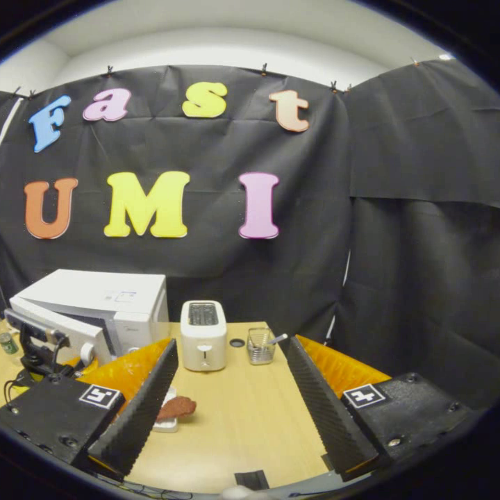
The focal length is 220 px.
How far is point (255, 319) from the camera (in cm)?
95.1
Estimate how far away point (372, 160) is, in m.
0.73
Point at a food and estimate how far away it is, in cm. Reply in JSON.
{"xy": [181, 405], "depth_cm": 34.7}
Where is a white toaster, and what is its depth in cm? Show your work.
Position in the image: (203, 320)
Edge pixels: (180, 335), (226, 335)
Apparent span = 226 − 180 = 46 px
True span ≈ 11.4 cm
Depth = focal length × true span ÷ apparent span = 220 × 11.4 ÷ 46 = 54.5 cm
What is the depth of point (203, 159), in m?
0.83
